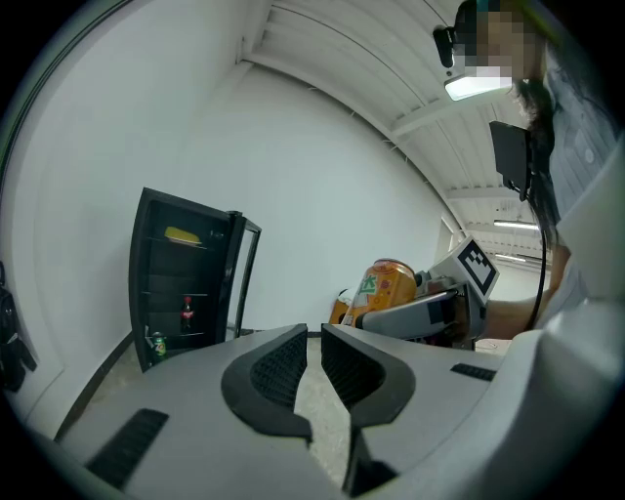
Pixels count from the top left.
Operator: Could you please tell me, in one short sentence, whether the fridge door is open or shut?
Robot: The fridge door is open.
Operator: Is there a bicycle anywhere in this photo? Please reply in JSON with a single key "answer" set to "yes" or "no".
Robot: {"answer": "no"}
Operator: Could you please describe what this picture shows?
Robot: A fisheye view over a gripper's grey and black jaws shows a white-walled room with a small black fridge holding a few items, while a person at the right holds another gripper near an orange drink container.
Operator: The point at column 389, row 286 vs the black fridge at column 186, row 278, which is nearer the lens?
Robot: the point at column 389, row 286
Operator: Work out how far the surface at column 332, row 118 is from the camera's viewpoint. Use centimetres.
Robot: 126.9 cm
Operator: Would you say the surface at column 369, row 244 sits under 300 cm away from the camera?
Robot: yes
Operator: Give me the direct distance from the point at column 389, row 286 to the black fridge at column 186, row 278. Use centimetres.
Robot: 85.0 cm
